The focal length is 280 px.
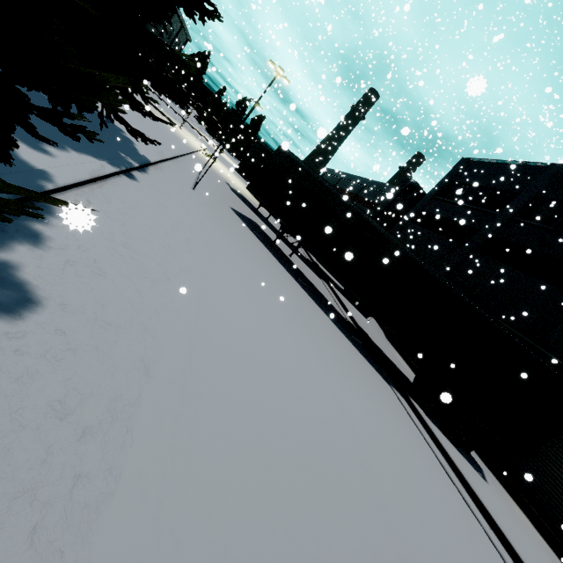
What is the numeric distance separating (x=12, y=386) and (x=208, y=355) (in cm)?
236

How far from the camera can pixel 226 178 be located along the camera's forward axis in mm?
23922

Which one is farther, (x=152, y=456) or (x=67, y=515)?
(x=152, y=456)

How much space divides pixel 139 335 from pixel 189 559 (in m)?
2.26

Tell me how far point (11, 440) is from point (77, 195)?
170 inches

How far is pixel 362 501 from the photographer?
4254 mm

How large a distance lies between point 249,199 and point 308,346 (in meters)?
20.0

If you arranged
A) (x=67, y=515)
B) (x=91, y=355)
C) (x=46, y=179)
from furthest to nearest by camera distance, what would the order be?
1. (x=46, y=179)
2. (x=91, y=355)
3. (x=67, y=515)

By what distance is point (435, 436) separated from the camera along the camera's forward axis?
8.76 meters

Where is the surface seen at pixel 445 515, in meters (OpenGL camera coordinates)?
(3.38, -4.83, -5.80)

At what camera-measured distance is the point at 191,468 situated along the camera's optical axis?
279 centimetres

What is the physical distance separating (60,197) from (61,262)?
174 centimetres

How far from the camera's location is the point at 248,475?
10.5 feet

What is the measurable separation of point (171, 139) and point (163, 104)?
97.5ft

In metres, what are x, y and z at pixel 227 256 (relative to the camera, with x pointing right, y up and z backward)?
(-1.65, 0.77, -8.60)

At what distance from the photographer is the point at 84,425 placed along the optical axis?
234cm

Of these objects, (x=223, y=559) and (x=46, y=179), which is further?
(x=46, y=179)

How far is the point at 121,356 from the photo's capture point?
3.12 metres

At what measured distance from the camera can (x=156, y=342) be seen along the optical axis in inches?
145

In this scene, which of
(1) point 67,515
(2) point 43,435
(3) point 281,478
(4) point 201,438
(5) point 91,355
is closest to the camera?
(1) point 67,515

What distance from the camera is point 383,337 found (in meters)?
20.2

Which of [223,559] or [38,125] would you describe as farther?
[38,125]

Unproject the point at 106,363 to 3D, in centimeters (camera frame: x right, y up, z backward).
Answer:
(-181, -85, -290)
